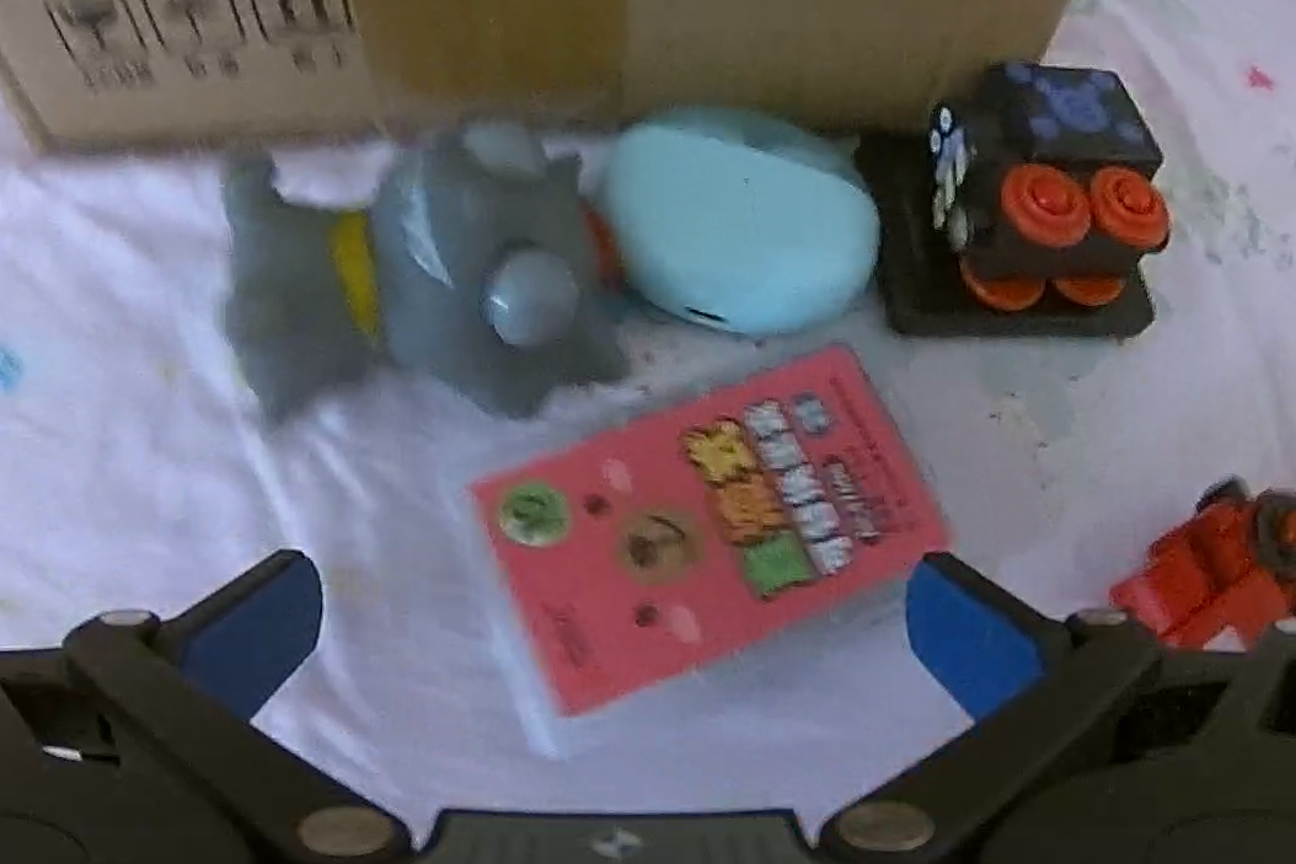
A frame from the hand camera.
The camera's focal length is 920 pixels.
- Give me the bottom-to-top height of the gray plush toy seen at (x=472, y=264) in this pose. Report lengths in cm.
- Roughly 4.0 cm
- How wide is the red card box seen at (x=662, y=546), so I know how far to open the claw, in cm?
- Roughly 4.5 cm
